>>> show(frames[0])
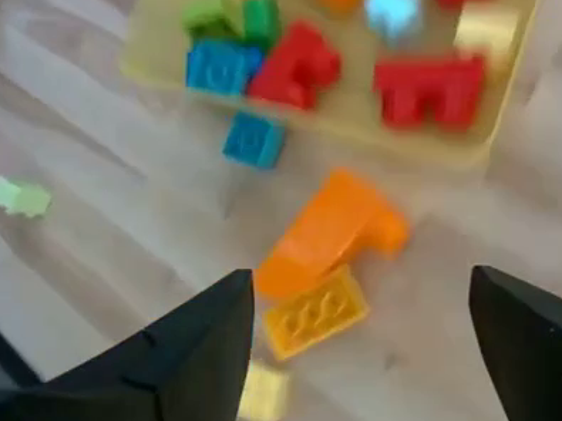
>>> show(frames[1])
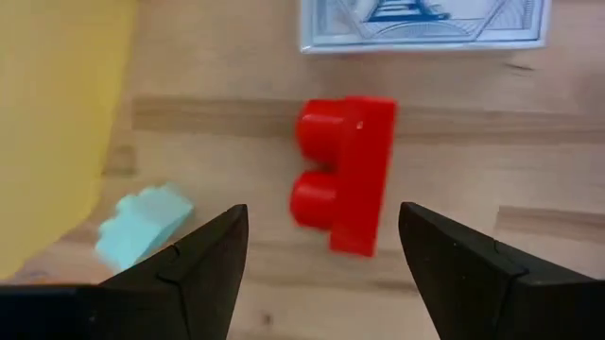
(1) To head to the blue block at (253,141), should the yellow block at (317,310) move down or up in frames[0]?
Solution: Up.
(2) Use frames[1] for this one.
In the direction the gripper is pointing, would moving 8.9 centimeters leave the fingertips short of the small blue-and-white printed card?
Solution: No.
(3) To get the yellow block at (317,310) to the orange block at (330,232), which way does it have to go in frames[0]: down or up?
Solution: Up.
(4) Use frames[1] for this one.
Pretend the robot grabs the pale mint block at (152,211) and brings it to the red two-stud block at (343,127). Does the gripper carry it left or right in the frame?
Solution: Right.
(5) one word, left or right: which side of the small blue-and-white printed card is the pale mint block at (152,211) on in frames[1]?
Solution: Left.
